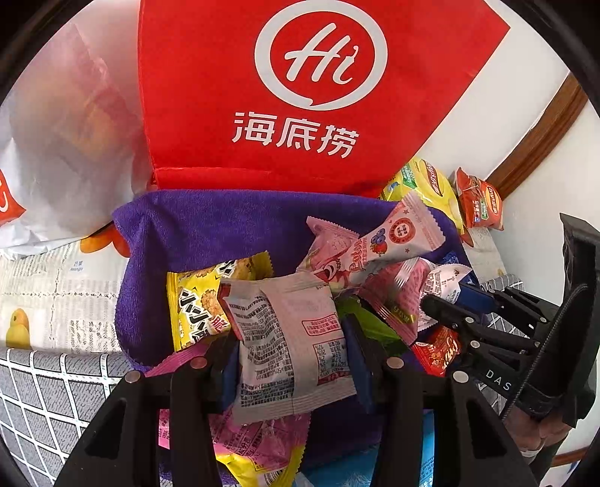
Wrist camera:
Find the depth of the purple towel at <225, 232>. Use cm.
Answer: 18.6 cm
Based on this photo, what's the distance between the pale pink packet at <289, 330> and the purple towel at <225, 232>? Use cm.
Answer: 11.5 cm
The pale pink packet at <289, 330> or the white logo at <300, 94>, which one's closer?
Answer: the pale pink packet
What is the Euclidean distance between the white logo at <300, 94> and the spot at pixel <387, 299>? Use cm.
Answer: 16.1 cm
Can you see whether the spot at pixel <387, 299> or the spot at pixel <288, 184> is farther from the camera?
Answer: the spot at pixel <288, 184>
